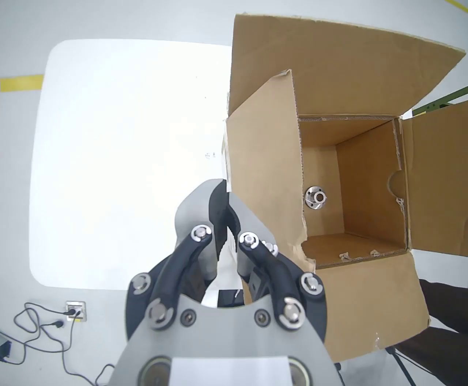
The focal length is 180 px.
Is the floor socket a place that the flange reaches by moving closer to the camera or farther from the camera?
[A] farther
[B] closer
[A]
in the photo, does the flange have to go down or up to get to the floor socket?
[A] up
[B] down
[B]
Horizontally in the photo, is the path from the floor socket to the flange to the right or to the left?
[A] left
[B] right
[B]
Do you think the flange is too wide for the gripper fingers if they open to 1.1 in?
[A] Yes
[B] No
[A]
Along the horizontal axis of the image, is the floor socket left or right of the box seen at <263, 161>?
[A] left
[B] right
[A]
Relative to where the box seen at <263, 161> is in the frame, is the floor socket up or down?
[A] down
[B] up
[A]
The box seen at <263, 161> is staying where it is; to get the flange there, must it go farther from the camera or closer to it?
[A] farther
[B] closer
[B]
